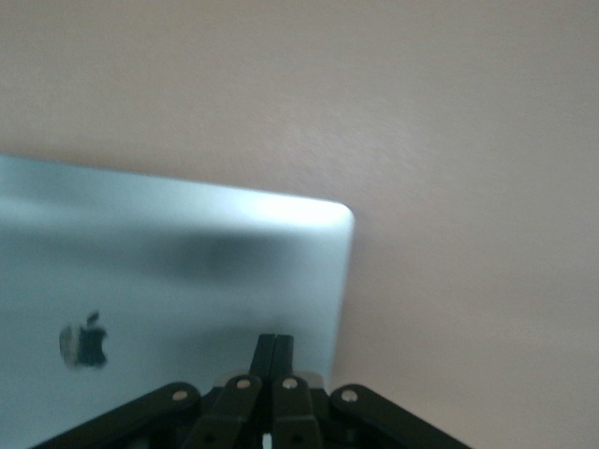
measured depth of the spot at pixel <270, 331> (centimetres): 22.3
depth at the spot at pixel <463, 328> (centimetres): 23.6
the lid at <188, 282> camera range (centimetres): 21.9
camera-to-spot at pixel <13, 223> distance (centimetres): 21.4
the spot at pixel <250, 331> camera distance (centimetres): 22.3
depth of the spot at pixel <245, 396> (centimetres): 11.1
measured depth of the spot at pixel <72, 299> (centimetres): 21.8
